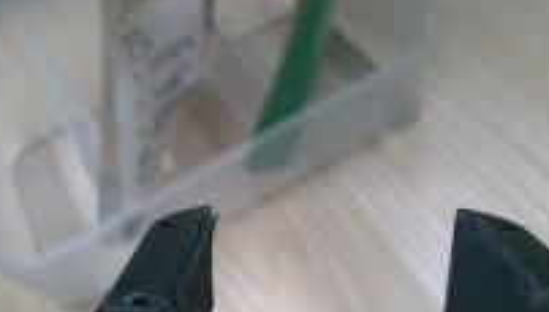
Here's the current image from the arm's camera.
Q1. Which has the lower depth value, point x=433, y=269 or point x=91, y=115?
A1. point x=433, y=269

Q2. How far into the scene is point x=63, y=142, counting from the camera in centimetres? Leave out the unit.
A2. 35.0

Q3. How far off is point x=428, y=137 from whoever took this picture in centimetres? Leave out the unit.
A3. 29.9

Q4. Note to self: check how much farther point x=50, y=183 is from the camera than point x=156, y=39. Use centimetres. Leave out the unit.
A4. 9.1

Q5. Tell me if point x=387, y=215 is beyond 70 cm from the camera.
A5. No.

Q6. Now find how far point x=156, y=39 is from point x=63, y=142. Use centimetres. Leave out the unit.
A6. 14.0

